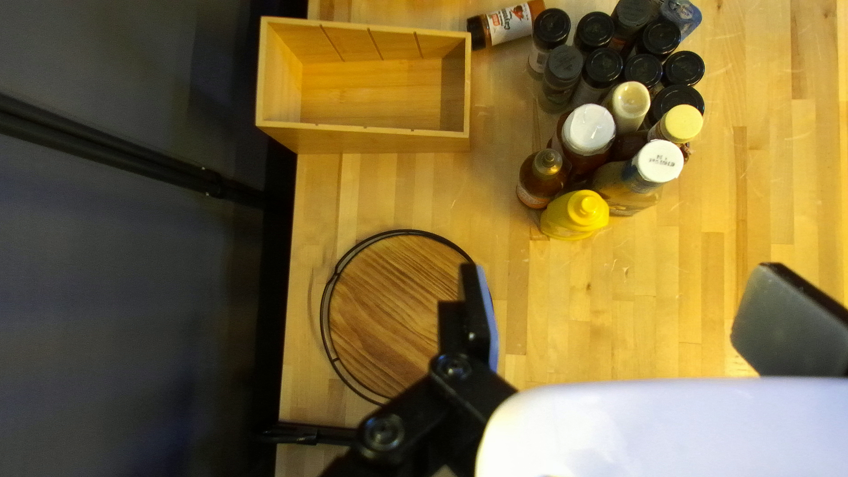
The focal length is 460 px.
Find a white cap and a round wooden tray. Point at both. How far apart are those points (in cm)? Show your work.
White cap: at (590, 125), depth ≈ 51.1 cm
Round wooden tray: at (395, 275), depth ≈ 65.4 cm
Gap across the image ≈ 28.3 cm
Depth gap = 65.4 - 51.1 = 14.3 cm
Straight-line distance = √(gap across the image² + depth gap²) = √(28.3² + 14.3²) = 31.7 cm
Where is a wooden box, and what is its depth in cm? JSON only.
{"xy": [363, 88], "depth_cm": 70.1}
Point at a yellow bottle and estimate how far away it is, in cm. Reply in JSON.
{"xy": [575, 214], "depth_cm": 51.6}
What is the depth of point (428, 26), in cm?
70.4
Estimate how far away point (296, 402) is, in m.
0.686
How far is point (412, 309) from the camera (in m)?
0.647
